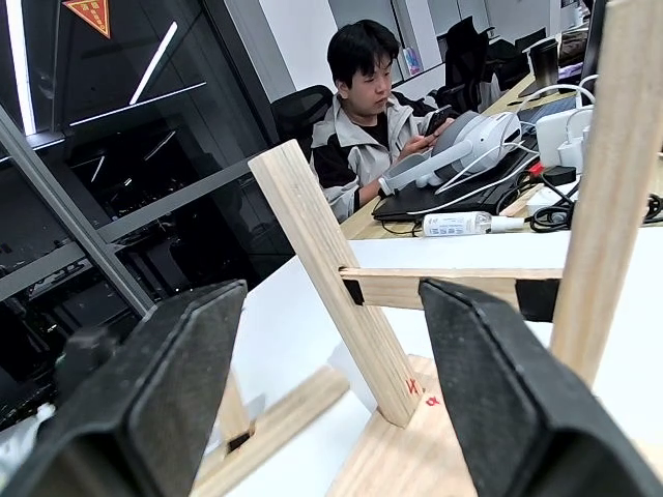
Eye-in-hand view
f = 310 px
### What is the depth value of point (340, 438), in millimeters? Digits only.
267

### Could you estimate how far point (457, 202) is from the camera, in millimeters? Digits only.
552

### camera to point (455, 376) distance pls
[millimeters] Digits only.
78

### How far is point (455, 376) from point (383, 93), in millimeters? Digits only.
1090

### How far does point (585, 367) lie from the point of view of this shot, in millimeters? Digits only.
133

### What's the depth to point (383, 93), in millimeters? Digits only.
993

